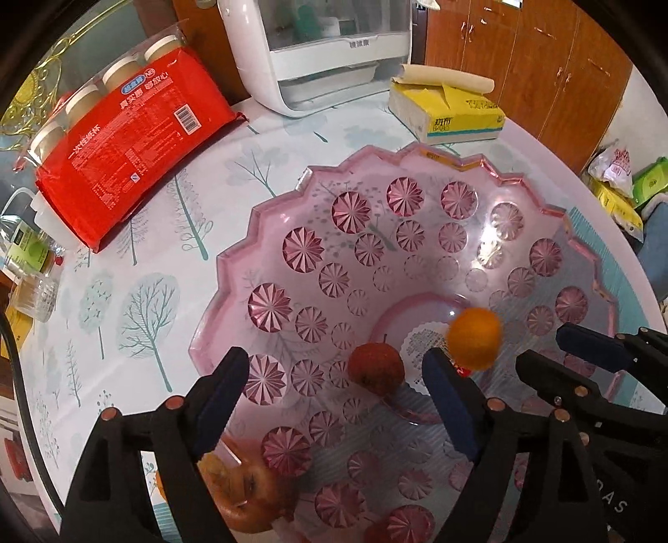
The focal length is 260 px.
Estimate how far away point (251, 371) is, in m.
0.128
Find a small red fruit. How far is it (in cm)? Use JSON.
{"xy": [374, 364], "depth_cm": 14.3}
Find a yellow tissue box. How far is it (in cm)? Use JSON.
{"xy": [441, 114], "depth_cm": 22.3}
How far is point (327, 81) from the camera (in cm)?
27.5
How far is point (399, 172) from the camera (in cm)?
17.0
